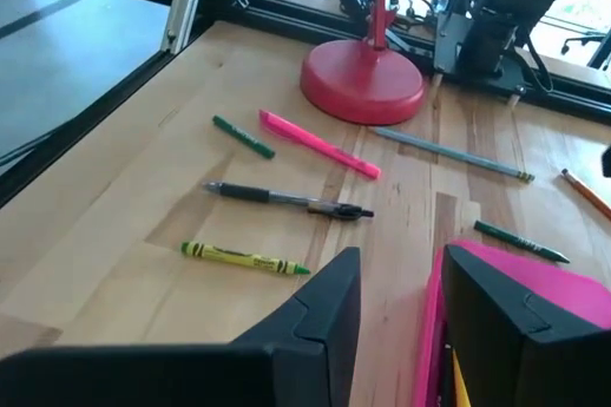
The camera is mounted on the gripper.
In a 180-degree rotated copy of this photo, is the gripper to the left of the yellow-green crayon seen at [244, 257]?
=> yes
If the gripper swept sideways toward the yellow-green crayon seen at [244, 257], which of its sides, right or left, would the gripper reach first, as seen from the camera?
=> right
